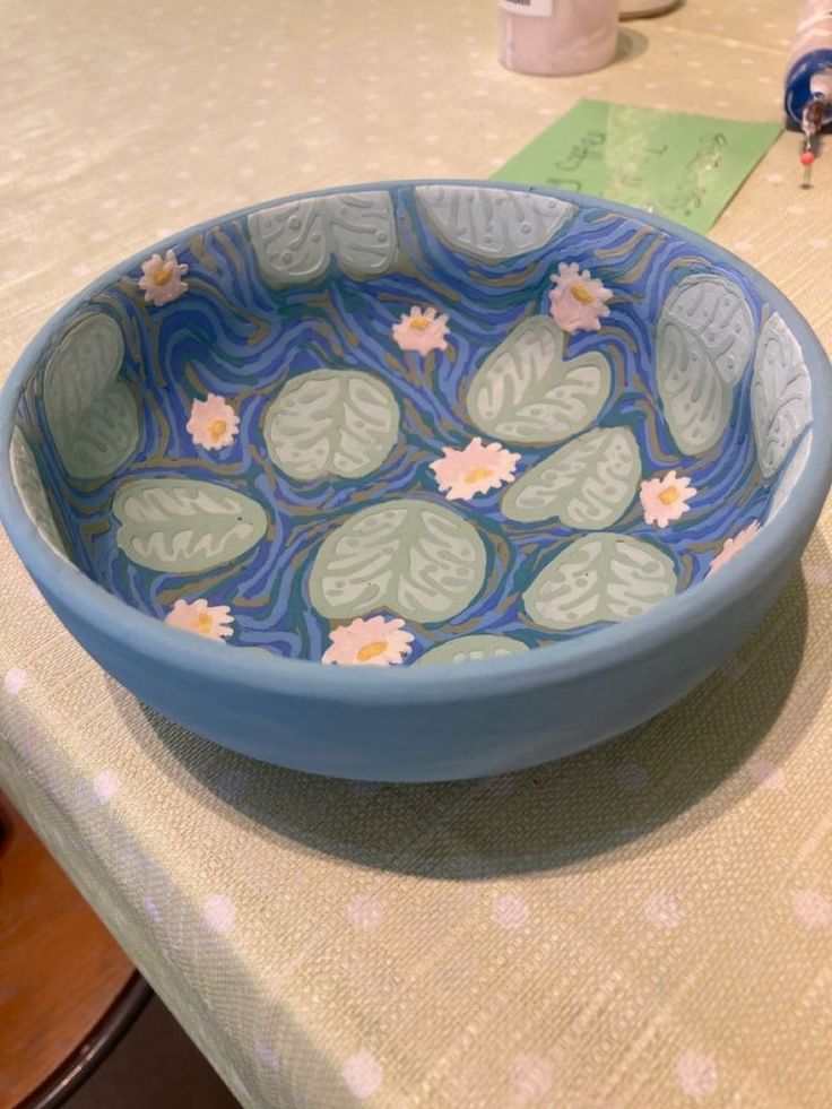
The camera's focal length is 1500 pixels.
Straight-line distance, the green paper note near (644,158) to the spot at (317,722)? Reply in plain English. roughly 11.2 inches
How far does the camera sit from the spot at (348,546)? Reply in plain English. Depth: 13.3 inches.
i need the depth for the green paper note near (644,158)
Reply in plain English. Around 18.2 inches.
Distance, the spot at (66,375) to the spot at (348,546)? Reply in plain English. I'd say 2.9 inches.
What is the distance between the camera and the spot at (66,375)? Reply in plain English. The spot at (66,375) sits about 12.4 inches away.
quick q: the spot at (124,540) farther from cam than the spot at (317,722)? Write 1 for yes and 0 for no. 1
